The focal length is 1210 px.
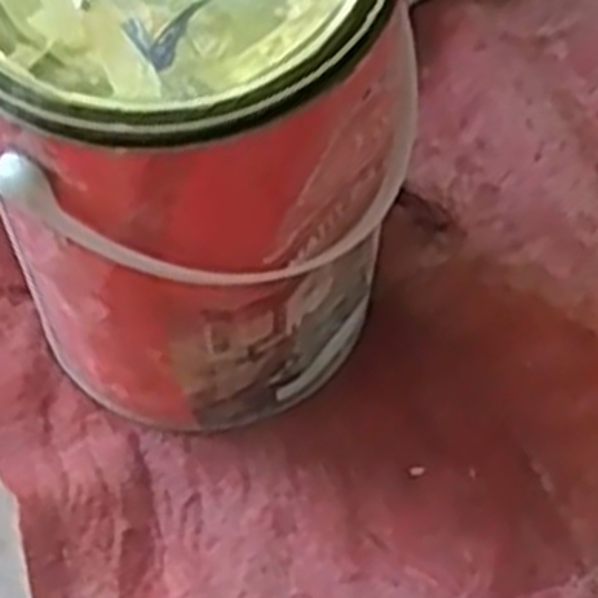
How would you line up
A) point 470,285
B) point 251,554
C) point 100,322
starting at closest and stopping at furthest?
point 100,322
point 251,554
point 470,285

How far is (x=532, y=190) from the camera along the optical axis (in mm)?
680

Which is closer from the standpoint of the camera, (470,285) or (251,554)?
(251,554)

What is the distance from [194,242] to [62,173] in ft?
0.18

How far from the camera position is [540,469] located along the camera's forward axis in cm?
60.2

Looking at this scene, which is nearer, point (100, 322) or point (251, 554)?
point (100, 322)

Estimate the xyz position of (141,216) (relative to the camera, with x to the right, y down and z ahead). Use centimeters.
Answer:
(-5.7, -3.0, 44.1)

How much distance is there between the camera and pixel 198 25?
0.42 meters

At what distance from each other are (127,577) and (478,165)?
11.95 inches

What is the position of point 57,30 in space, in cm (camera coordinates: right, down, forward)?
(-8.3, -9.2, 42.0)

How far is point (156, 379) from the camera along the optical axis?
567mm

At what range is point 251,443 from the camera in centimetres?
61.0

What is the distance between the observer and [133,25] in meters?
0.42

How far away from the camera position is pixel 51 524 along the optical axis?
1.862 feet

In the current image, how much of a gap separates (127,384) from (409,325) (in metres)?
0.16

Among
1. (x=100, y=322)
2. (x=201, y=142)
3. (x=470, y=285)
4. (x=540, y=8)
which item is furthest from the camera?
(x=540, y=8)

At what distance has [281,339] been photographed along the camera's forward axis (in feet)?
1.80

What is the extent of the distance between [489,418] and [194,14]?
278 millimetres

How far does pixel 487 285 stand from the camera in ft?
2.16

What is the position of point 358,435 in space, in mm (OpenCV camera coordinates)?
(30, 69, 611)

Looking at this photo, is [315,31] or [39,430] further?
[39,430]

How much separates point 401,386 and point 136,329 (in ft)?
0.53

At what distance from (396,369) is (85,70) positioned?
0.900 ft
